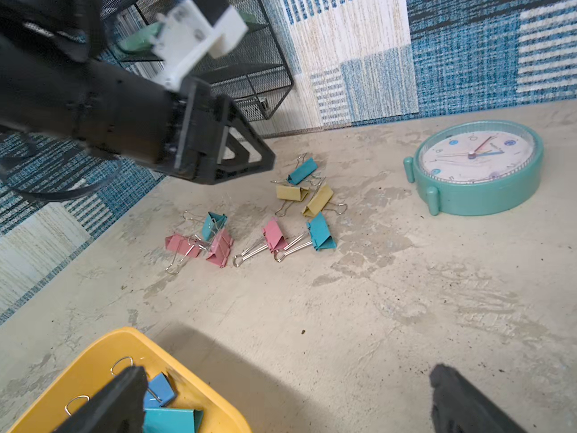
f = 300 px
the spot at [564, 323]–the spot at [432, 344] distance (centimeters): 9.3
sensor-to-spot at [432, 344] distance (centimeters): 24.9
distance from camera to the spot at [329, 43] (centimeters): 55.7
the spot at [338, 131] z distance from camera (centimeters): 60.6
